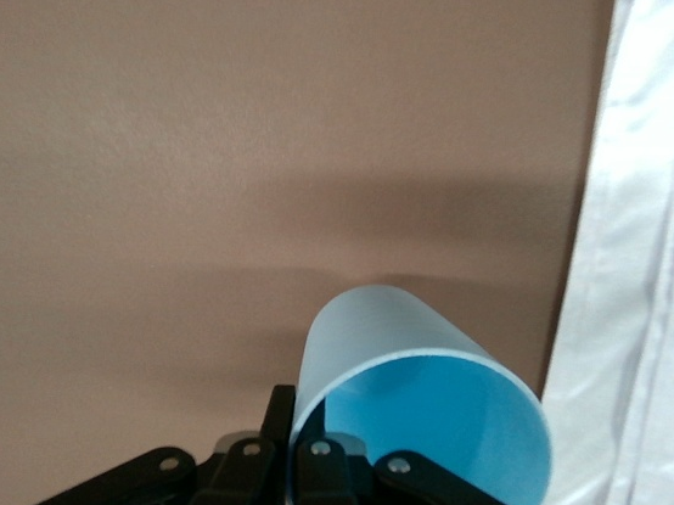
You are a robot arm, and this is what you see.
<question>Which lies at a shorter distance from the camera: the spot at pixel (214,372) or the blue cup seen at (421,421)?</question>
<answer>The blue cup seen at (421,421).</answer>
<question>Do you think the spot at pixel (546,414) or the spot at pixel (534,465) is closer to the camera?</question>
<answer>The spot at pixel (534,465).</answer>
<question>How far from the camera would you say the spot at pixel (232,380) is?</question>
<answer>Approx. 24.6 cm.</answer>
<question>Let me know the depth of the spot at pixel (219,393).</question>
<answer>Approx. 24.7 cm.</answer>
<question>Distance, the spot at pixel (534,465) to the blue cup seen at (421,421)?</question>
<answer>Approx. 6.3 cm.</answer>
<question>Tell me how far into the scene the spot at pixel (180,247) sits, measured from the camera.</question>
<answer>Approx. 23.6 cm.</answer>
<question>For the log: distance between the spot at pixel (219,393) and the spot at pixel (232,380)?</question>
<answer>Approx. 1.1 cm.</answer>
<question>How far away does the spot at pixel (387,122) sit from the point where this was shot?</question>
<answer>Approx. 22.6 cm.</answer>
